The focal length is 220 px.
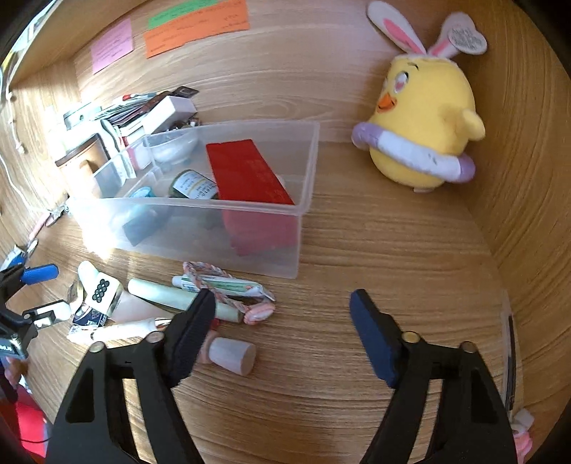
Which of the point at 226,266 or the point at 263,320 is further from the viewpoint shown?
the point at 226,266

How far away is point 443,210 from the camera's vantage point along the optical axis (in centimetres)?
21.5

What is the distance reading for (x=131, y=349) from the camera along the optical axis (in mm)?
63

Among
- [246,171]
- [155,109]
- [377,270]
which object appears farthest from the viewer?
[155,109]

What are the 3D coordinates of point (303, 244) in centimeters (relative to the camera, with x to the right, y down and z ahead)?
(2.0, 0.6, 19.6)

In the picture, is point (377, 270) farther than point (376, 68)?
No

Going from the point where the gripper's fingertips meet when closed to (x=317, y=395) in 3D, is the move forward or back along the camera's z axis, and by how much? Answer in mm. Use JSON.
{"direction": "back", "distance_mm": 21}

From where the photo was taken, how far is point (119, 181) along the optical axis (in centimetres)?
23.0

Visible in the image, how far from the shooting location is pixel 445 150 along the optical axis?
0.164 m

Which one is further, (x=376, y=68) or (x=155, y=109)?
(x=155, y=109)

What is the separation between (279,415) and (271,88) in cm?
39.8

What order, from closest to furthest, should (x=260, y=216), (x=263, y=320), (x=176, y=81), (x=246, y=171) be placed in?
(x=260, y=216), (x=263, y=320), (x=246, y=171), (x=176, y=81)

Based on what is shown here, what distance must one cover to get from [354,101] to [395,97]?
0.126m

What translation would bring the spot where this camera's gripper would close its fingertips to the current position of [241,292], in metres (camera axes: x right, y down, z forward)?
(-0.028, 0.000, 0.012)

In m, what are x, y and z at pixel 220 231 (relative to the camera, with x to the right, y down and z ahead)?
(-0.040, -0.004, 0.142)

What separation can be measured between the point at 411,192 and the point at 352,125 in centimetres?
15.7

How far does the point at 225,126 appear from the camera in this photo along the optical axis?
0.235m

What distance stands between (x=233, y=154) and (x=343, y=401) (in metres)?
0.230

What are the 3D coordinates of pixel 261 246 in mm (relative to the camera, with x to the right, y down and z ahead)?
(-13, 6, 147)

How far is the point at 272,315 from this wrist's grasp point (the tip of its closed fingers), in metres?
0.029

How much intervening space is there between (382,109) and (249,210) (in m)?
0.205

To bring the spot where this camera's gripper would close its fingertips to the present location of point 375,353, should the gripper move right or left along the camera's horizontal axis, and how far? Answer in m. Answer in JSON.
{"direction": "right", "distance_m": 0.036}

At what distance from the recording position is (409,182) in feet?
0.712

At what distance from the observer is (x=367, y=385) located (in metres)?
0.108

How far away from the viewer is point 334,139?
1.129ft

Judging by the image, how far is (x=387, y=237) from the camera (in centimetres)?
19.3

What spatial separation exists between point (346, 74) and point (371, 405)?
0.389 m
